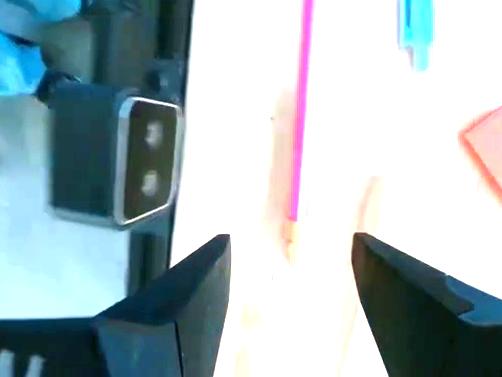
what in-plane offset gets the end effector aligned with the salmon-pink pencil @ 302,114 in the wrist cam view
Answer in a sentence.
Aiming the tool tip at the salmon-pink pencil @ 302,114 without moving forward requires 6 millimetres to the right and 34 millimetres up.

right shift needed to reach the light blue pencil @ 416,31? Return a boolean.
True

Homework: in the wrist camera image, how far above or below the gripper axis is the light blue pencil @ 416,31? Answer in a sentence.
Seen from the wrist camera, the light blue pencil @ 416,31 sits off the gripper axis vertically, at 68 millimetres up.

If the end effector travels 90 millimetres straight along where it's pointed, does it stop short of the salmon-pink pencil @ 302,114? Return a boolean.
False

